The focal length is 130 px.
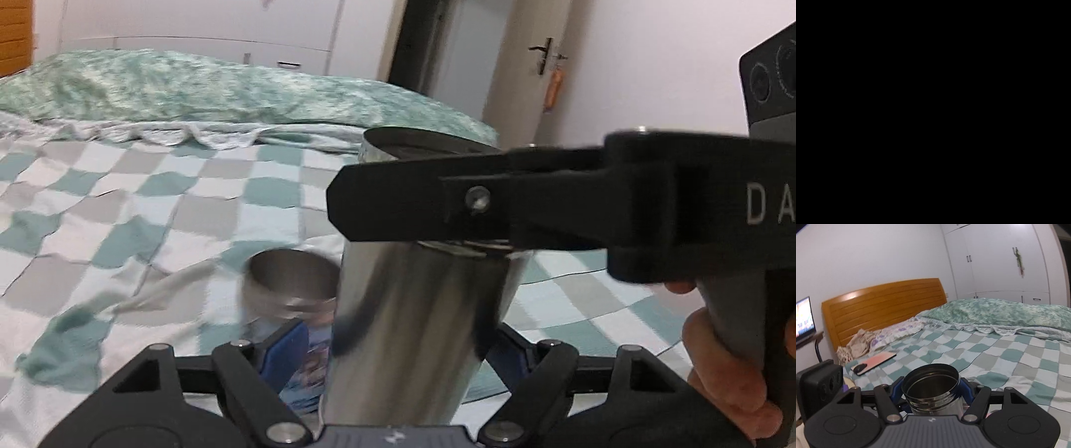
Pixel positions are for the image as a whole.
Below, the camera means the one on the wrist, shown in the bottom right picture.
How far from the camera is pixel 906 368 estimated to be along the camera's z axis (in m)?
0.627

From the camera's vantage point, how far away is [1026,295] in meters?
1.500

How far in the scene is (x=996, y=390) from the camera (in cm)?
36.3

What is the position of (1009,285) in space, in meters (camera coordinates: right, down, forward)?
(1.143, -0.794, 1.647)

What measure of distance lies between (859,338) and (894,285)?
2.753 ft

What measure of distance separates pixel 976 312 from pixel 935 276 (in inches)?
51.60

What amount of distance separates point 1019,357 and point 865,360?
909 mm

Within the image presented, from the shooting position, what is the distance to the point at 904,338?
111.9cm

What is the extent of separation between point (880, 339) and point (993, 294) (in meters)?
1.806

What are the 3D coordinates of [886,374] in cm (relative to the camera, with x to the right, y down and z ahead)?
(-23.1, 18.6, 59.4)

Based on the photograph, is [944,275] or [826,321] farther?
[944,275]

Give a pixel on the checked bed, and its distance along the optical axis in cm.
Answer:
(1011, 355), 52.9 cm

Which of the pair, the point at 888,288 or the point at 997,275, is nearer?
the point at 888,288

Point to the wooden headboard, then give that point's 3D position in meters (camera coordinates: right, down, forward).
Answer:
(883, 306), at (-0.582, -0.357, 1.429)

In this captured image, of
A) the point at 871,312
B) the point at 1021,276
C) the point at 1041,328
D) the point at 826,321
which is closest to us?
the point at 1041,328

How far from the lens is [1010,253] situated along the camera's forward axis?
1418mm

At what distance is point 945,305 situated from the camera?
4.780ft

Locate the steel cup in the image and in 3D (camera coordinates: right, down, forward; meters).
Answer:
[932, 390], at (-0.001, 0.062, 0.140)

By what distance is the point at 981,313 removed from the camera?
106.1cm

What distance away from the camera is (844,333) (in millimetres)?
1118
